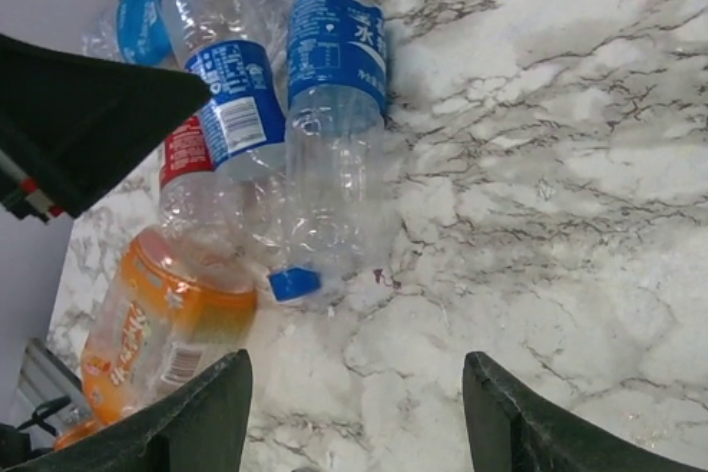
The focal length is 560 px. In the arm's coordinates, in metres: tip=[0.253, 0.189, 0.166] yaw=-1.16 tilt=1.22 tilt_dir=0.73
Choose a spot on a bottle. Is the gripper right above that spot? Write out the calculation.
Bottle: at (336, 50)
Going straight down, the gripper lands at: (579, 387)
Offset right in the picture ~ -0.098 m
Offset up in the picture ~ 0.193 m
Picture right, in the arm's axes = (cos(yaw), sin(yaw)) = (cos(-1.16), sin(-1.16)) = (0.399, -0.917)
Picture up, in the arm's axes = (-sin(yaw), cos(yaw)) = (0.917, 0.399)
Move = offset right * picture right + offset up * picture up = -0.098 * (0.399, -0.917) + 0.193 * (0.917, 0.399) = (0.138, 0.167) m
Goal = tip + move = (0.253, 0.189) + (0.138, 0.167) = (0.391, 0.356) m
Distance to move = sqrt(0.138**2 + 0.167**2) = 0.217 m
Lined up (within 0.02 m)? 0.217 >= 0.02, so no
